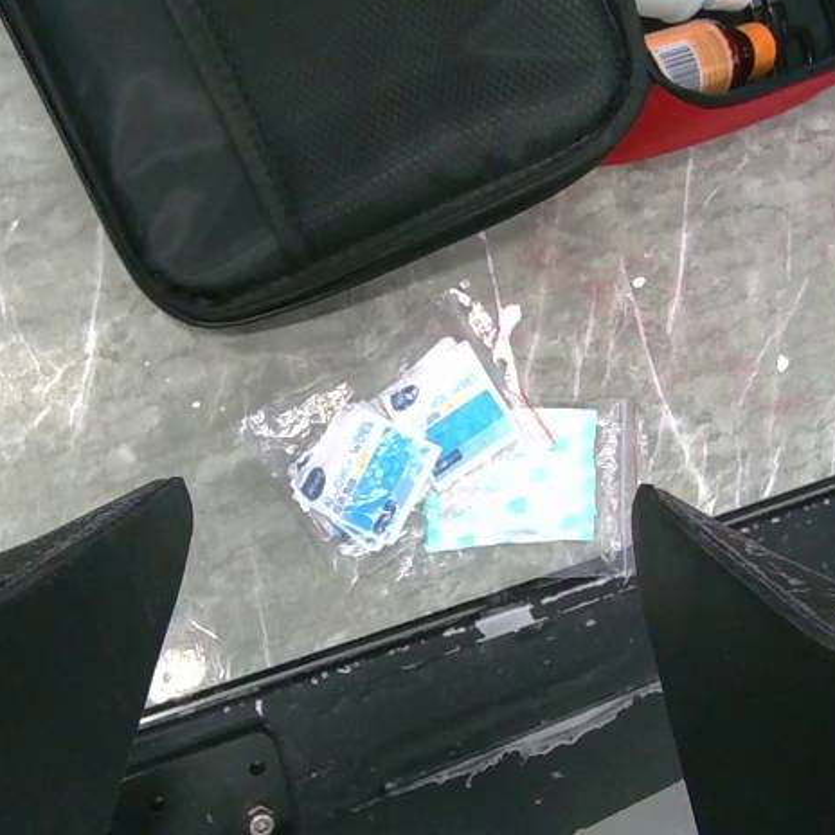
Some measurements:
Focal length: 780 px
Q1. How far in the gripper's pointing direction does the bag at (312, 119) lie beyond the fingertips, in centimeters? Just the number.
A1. 19.2

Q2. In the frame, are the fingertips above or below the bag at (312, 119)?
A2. below

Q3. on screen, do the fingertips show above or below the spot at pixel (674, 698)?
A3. above

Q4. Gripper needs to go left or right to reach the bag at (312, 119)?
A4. left

